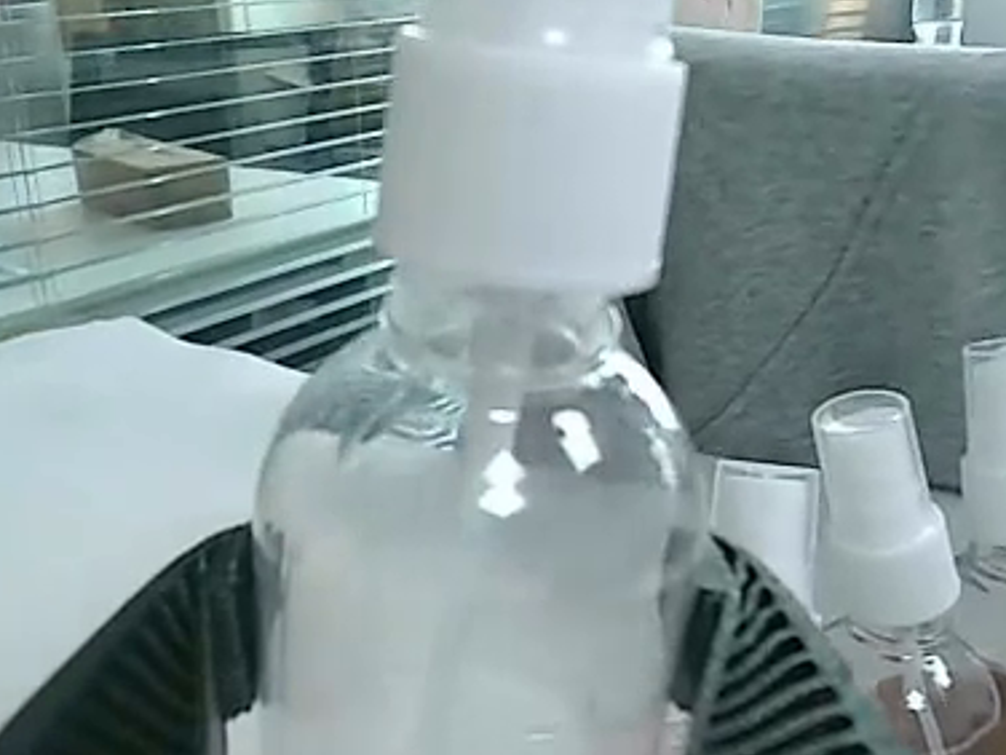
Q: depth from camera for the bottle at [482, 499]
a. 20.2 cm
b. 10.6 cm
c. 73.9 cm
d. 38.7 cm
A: b
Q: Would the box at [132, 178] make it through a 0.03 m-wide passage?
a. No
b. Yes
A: a
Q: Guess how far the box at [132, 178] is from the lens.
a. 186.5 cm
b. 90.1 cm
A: b
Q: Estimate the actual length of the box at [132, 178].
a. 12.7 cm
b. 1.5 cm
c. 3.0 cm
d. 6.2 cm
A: a
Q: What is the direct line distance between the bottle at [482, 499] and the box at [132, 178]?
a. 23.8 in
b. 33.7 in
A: b
